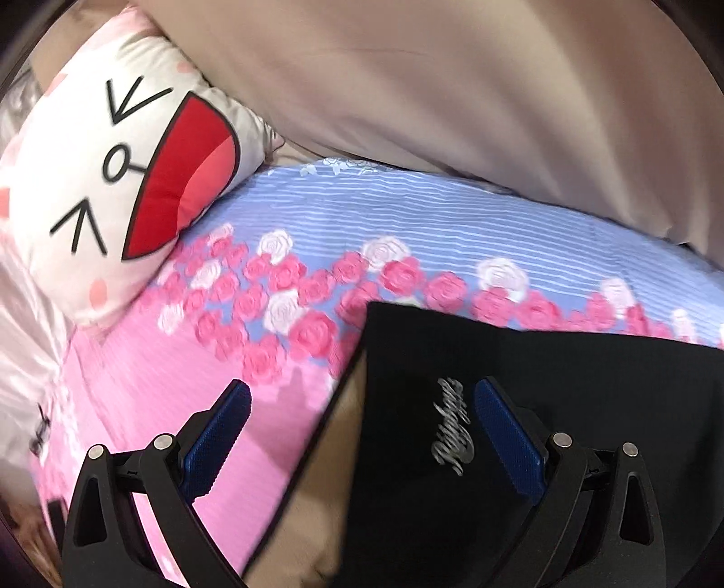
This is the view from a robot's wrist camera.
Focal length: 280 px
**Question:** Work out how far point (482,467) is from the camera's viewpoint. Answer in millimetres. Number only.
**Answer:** 105

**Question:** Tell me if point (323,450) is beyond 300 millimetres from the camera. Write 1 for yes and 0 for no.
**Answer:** 0

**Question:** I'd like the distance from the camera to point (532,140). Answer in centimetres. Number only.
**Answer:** 15.6

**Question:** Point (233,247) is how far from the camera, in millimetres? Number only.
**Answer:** 239

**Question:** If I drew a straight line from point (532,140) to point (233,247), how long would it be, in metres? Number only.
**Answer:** 0.273

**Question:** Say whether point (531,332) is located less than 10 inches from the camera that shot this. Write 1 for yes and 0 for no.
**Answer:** 1

